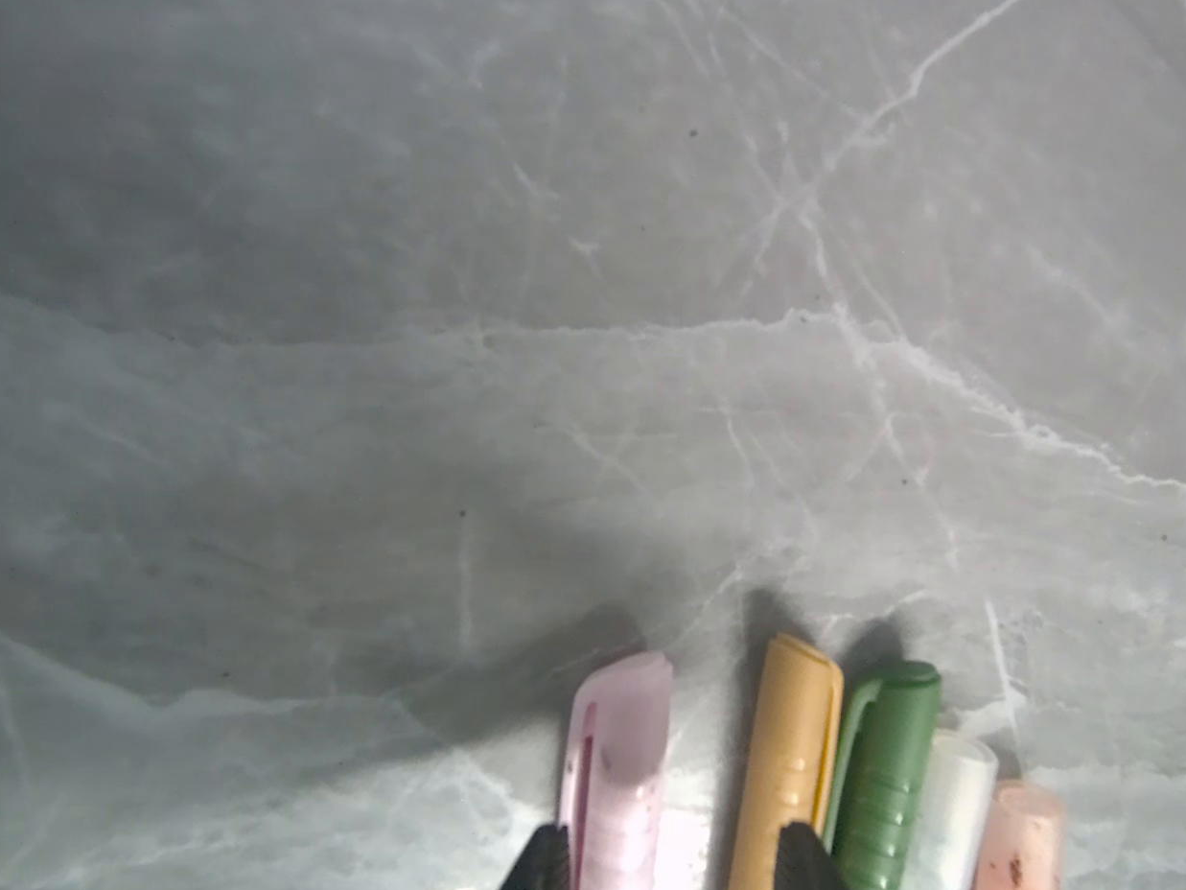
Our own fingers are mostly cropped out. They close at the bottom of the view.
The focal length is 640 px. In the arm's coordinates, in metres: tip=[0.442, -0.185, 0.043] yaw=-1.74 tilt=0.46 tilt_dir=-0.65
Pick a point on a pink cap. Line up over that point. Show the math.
Pink cap: at (621, 702)
Where the gripper would land: (649, 807)
Error right in the picture ≈ -0.004 m
Error up in the picture ≈ 0.017 m
Picture right, in the arm's axes = (cos(yaw), sin(yaw)) = (cos(-1.74), sin(-1.74)) = (-0.168, -0.986)
Picture up, in the arm's axes = (-sin(yaw), cos(yaw)) = (0.986, -0.168)
Move = error right × picture right + error up × picture up = -0.004 × (-0.168, -0.986) + 0.017 × (0.986, -0.168) = (0.017, 0.001) m
Target = tip + move = (0.442, -0.185) + (0.017, 0.001) = (0.459, -0.184) m
Distance to move = √(0.017² + 0.001²) = 0.017 m
Already lined up (within 0.02 m)? 0.017 < 0.02, so yes
